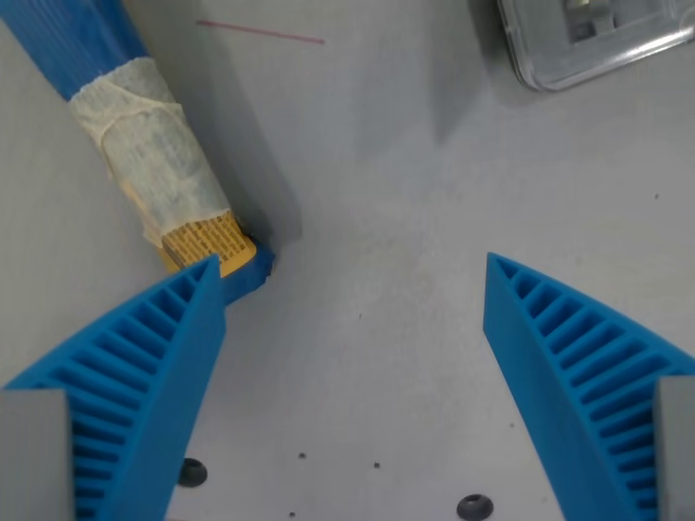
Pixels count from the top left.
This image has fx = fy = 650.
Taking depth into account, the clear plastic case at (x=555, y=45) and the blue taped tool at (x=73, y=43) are 154 mm apart.
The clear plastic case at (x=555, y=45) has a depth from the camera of 218 mm.
